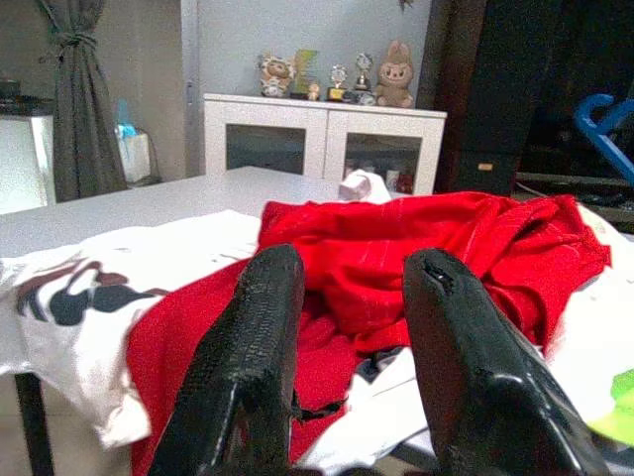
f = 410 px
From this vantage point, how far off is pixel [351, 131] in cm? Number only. 127.9
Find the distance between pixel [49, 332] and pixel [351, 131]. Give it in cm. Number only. 107.1
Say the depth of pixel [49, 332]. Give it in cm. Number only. 35.4
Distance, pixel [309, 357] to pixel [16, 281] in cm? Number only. 31.6
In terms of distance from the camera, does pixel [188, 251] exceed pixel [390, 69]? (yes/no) No
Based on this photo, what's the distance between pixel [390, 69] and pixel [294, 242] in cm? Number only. 136.5
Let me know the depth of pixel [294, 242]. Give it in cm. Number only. 34.6
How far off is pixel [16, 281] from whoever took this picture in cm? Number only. 39.7
